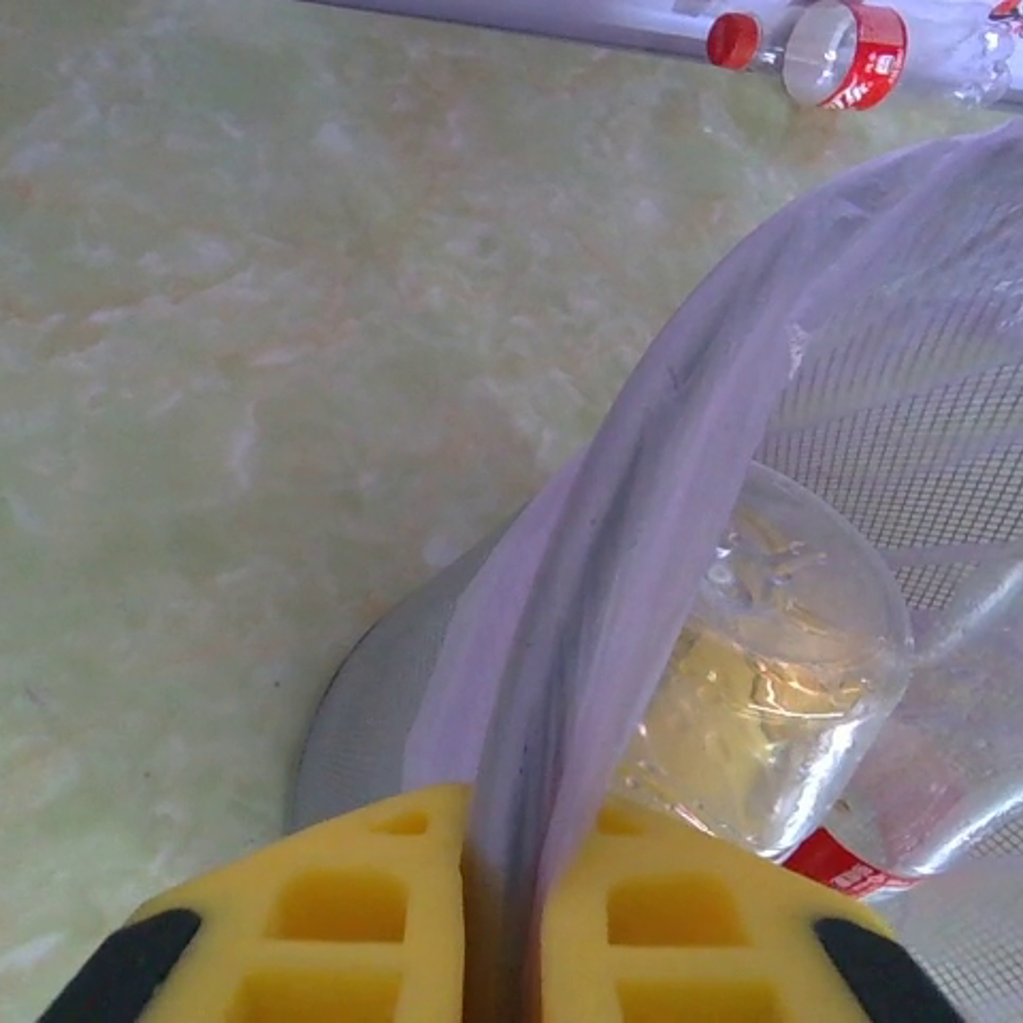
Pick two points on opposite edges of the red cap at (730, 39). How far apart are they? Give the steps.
True span ≈ 3.1 cm
Edge pixels: (708, 34), (758, 47)
Span in pixels = sqrt((758 - 708)^2 + (47 - 34)^2) = 52 px
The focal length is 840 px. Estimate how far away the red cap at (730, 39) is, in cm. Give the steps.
Depth = focal length * true span / span in pixels = 840 * 3.1 / 52 = 50.1 cm
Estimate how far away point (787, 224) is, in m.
0.104
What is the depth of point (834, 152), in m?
0.570
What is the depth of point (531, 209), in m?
0.459
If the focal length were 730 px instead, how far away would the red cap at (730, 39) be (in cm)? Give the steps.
Depth = focal length * true span / span in pixels = 730 * 3.1 / 52 = 43.5 cm
